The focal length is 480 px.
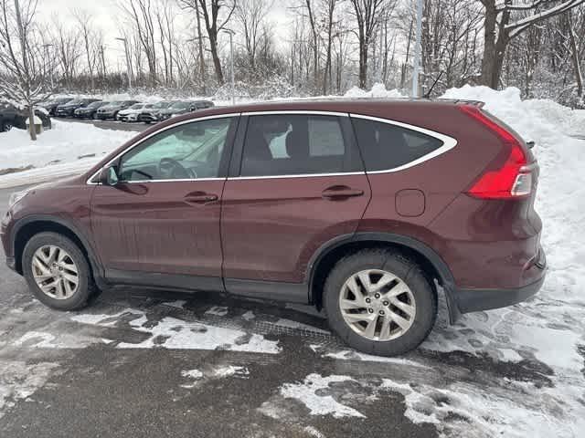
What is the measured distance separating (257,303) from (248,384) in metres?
1.25

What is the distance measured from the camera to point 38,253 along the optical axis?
420cm

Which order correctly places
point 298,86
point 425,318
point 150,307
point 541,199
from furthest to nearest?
1. point 298,86
2. point 541,199
3. point 150,307
4. point 425,318

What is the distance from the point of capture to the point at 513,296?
305 cm

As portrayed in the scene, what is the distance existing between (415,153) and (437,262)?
72 cm

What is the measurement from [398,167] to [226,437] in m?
1.92

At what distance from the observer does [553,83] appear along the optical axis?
3259cm

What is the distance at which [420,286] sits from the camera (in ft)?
10.3

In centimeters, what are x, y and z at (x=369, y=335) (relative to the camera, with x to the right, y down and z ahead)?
(54, 82, 334)

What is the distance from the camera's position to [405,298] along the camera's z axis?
127 inches

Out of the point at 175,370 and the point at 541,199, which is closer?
the point at 175,370

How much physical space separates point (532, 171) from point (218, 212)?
2.14 m

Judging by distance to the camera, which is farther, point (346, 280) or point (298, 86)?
point (298, 86)

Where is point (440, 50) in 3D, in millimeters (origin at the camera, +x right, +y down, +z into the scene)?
(9739, -11126, 31469)

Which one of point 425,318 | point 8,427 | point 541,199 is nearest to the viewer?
point 8,427

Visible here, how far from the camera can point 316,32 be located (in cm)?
4253

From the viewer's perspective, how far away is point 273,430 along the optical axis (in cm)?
263

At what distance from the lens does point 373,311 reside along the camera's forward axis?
328 cm

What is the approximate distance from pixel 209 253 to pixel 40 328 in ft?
5.28

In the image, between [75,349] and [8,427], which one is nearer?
[8,427]

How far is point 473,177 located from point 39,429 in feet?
9.66

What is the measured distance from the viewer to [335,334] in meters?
3.60

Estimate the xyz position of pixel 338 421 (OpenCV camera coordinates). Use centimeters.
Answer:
(26, 114, 269)
